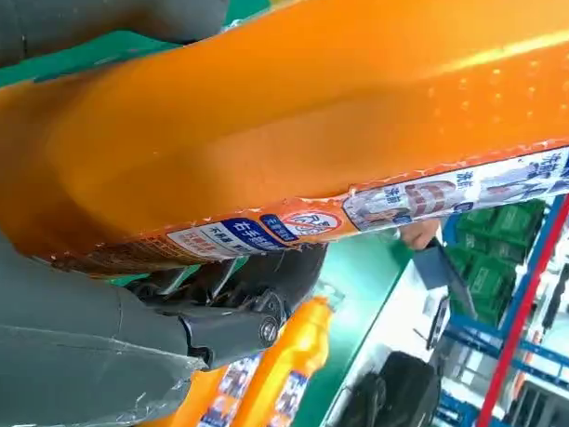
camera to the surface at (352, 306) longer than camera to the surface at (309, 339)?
yes
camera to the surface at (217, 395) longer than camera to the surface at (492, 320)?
no
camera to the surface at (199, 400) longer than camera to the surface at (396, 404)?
no
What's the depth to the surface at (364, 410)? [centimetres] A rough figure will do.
77 cm
